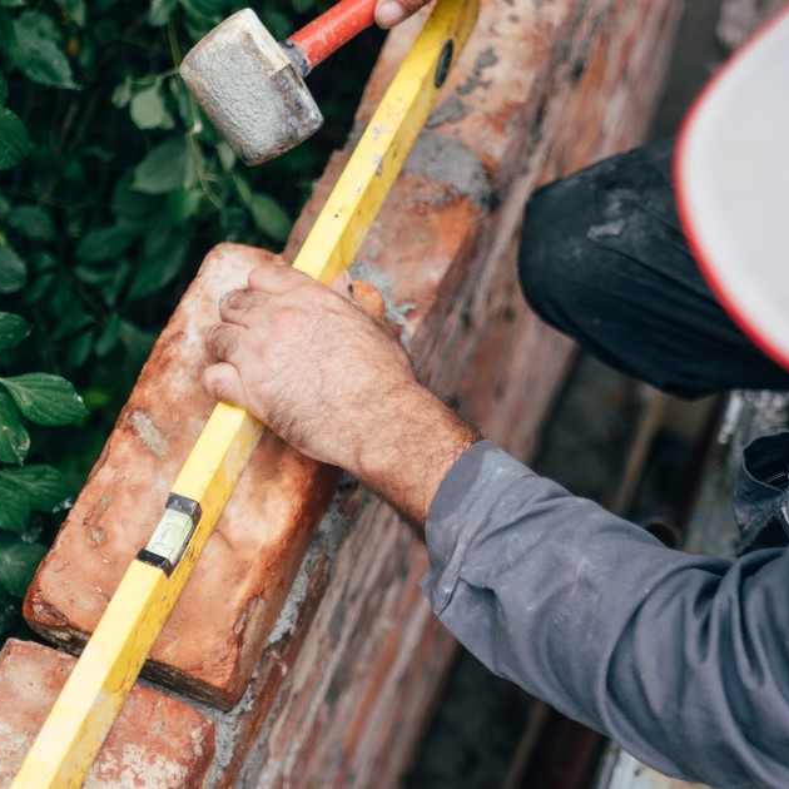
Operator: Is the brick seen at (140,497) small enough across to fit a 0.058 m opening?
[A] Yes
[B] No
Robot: B
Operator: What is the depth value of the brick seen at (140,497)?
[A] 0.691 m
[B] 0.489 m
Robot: A
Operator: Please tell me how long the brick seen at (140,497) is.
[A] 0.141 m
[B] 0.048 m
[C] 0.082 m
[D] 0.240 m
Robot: D
